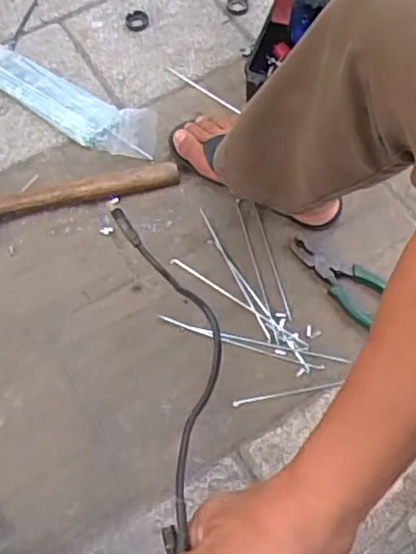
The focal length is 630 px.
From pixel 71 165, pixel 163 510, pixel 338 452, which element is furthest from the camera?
pixel 71 165

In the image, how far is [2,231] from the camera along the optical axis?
0.865 metres

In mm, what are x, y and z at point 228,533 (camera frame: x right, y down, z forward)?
(13, 156, 395)

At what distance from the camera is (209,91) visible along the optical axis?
96.3 centimetres

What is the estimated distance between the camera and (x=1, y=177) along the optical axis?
890 mm

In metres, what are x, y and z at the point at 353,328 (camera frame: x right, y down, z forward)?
(0.184, 0.064, 0.801)

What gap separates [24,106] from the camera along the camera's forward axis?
93.4cm

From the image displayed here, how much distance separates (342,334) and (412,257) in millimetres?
440

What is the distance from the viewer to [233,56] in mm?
985

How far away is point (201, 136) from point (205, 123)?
0.022m

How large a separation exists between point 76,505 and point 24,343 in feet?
0.662

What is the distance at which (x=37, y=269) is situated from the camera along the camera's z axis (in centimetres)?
83.2

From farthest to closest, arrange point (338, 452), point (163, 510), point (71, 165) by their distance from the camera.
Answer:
point (71, 165) → point (163, 510) → point (338, 452)

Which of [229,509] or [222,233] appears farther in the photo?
[222,233]

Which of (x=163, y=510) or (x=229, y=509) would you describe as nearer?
(x=229, y=509)

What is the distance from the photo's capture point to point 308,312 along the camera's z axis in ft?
2.676

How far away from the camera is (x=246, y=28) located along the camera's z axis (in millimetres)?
1006

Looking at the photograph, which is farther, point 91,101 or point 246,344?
point 91,101

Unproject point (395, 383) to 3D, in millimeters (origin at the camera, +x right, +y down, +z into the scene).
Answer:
(106, 60, 363)

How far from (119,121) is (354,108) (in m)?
0.512

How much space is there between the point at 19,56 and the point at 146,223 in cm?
34.7

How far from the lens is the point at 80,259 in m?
0.840

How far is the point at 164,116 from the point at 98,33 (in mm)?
198
